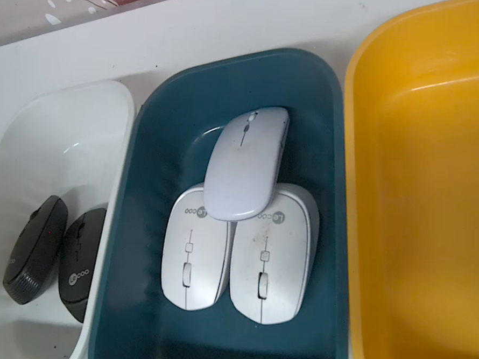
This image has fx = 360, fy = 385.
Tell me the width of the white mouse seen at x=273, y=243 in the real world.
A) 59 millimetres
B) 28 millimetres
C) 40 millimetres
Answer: A
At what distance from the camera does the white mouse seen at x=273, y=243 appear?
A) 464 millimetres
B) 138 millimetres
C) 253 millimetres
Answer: C
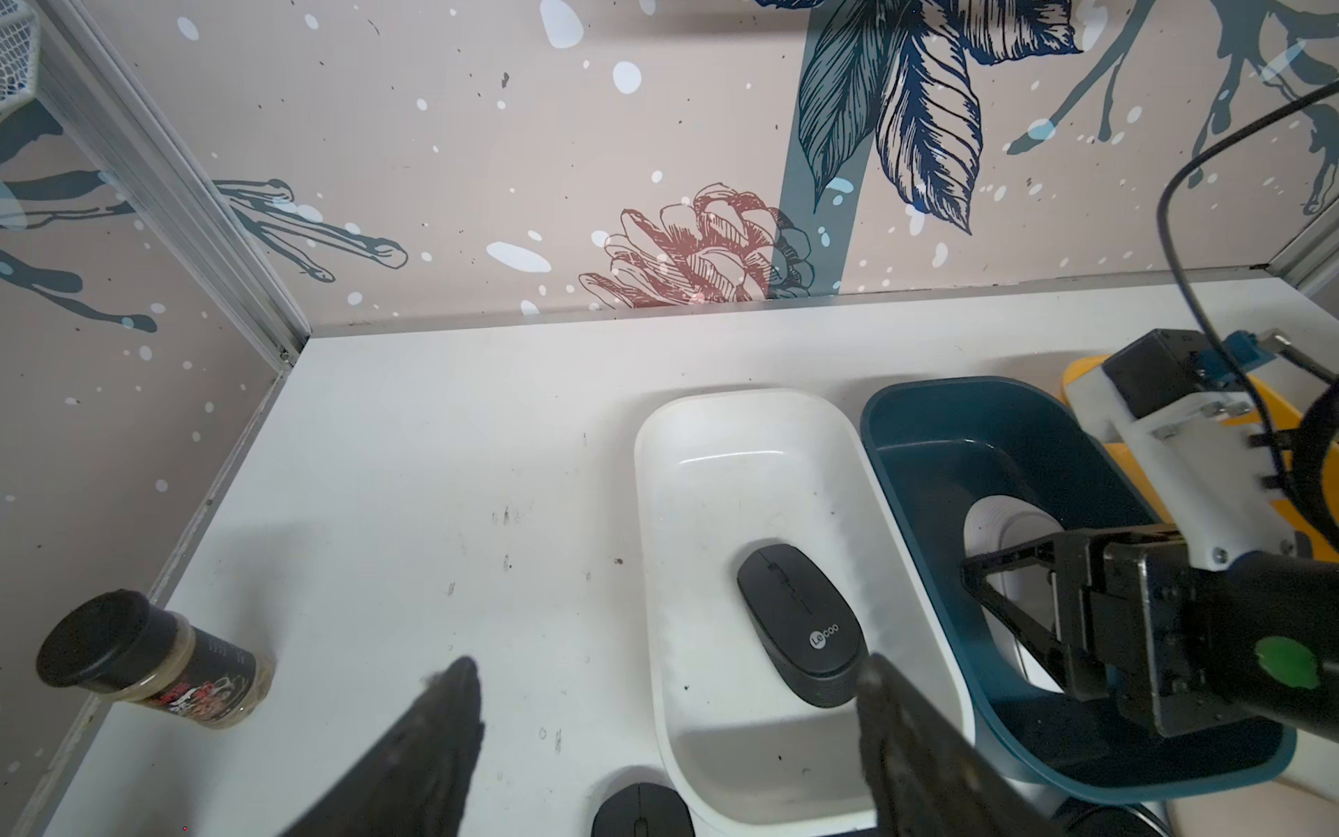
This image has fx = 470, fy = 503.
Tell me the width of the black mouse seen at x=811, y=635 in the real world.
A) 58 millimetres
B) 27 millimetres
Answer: A
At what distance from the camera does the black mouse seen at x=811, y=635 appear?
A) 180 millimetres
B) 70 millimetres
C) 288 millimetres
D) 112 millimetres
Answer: C
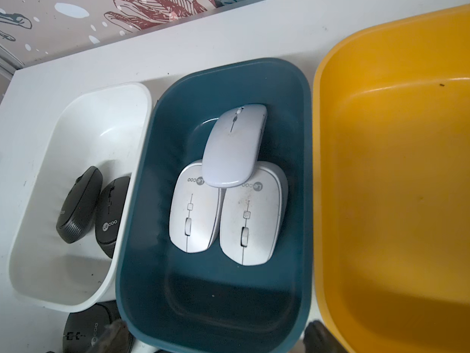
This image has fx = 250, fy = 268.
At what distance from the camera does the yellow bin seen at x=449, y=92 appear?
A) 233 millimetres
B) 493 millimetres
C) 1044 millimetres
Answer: A
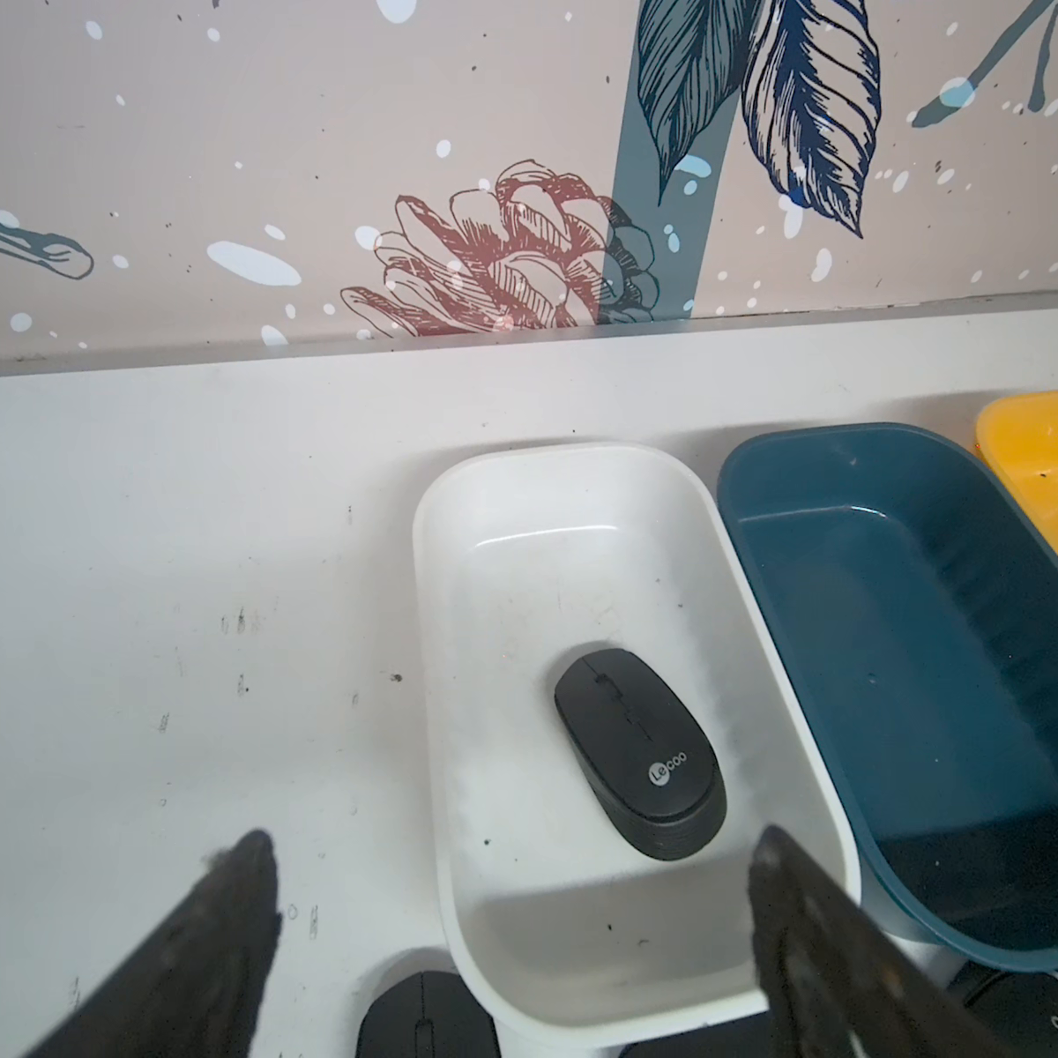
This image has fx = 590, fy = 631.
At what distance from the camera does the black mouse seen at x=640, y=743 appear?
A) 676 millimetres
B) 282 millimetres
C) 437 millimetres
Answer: B
